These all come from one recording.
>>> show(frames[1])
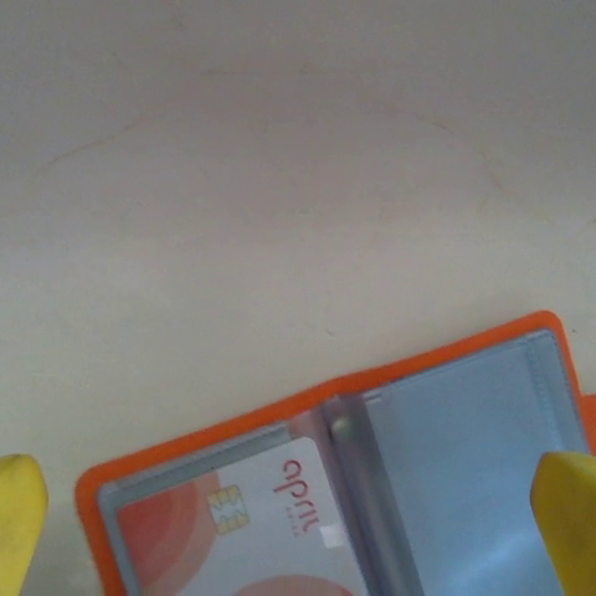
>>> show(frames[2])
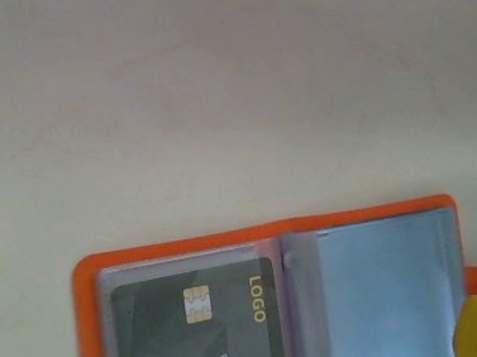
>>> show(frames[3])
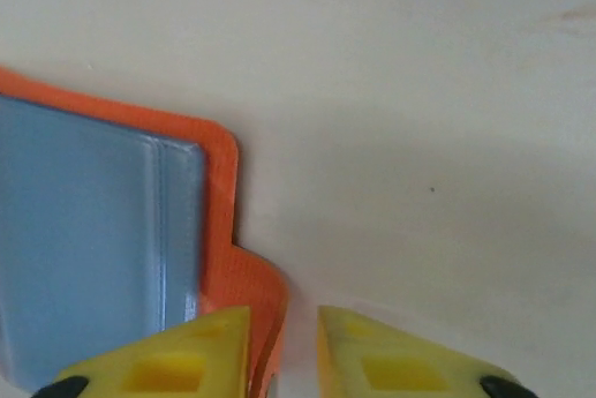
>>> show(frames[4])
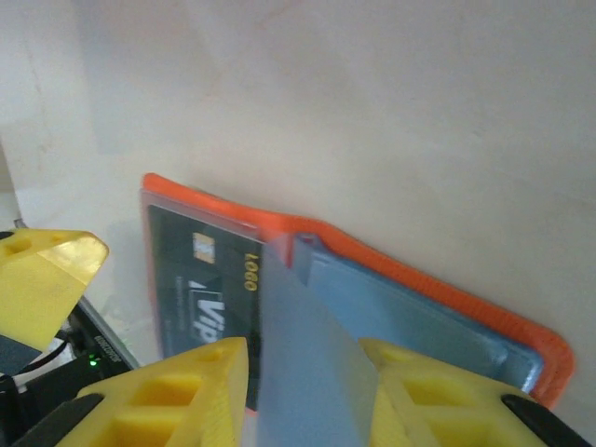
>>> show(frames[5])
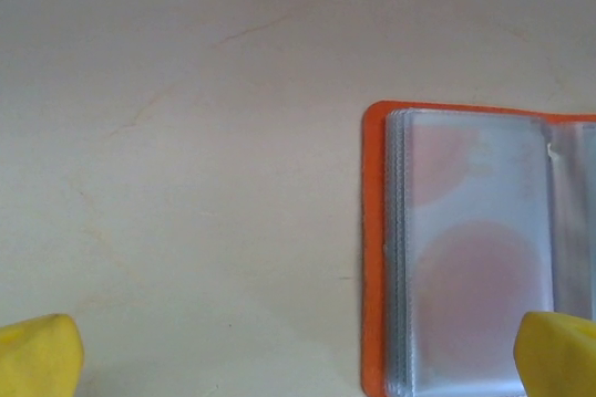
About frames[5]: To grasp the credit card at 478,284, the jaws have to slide right.
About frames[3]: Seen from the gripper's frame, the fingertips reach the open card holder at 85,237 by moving 1.9 in left, 0.3 in up and 0.9 in forward.
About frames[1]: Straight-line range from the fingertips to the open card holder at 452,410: 2.6 in.
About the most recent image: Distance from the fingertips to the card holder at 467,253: 3.0 in.
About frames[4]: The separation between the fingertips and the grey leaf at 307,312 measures 0.9 in.
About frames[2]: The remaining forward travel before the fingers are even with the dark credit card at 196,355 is 1.8 in.
